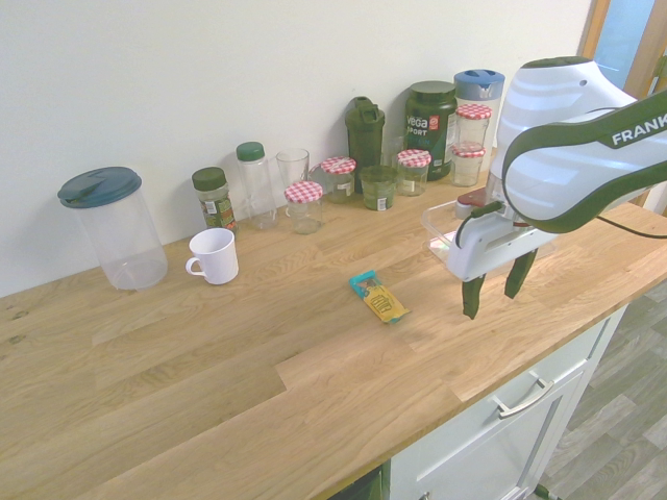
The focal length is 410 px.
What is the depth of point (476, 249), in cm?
49.8
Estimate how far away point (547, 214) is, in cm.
36.3
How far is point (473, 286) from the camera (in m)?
0.56
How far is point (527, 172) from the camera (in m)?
0.36
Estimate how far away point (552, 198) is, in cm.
35.1
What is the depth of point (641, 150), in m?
0.30
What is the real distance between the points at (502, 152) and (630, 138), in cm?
18.2
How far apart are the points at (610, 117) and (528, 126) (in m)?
0.13
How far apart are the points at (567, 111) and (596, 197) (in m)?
0.14
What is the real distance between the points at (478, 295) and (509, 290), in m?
0.10
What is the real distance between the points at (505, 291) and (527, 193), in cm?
31.8
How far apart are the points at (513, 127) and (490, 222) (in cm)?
11.3
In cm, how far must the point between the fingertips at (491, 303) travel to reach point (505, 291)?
4.0
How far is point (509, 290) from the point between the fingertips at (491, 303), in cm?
4.1
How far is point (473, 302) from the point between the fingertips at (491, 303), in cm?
6.3
